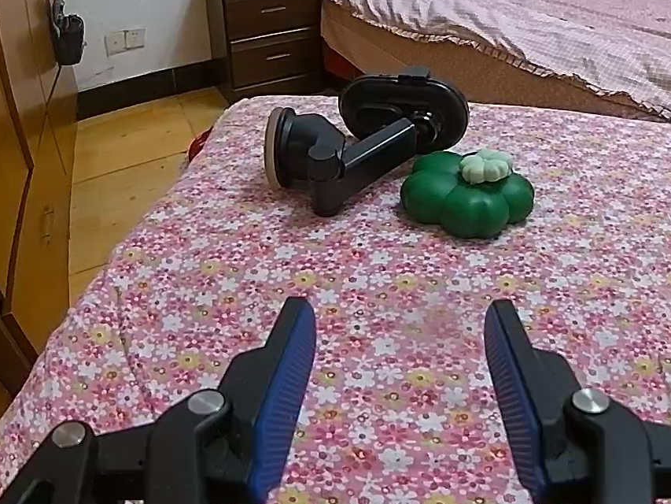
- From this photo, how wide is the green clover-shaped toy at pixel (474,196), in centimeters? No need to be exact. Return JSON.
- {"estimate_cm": 6}
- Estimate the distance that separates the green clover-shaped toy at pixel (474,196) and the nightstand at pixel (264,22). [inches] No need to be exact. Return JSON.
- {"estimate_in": 65}
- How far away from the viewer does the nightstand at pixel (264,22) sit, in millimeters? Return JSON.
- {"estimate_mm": 1733}
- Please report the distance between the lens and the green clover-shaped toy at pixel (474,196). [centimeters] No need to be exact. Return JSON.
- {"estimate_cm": 32}
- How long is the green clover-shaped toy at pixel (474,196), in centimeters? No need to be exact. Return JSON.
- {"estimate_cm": 10}
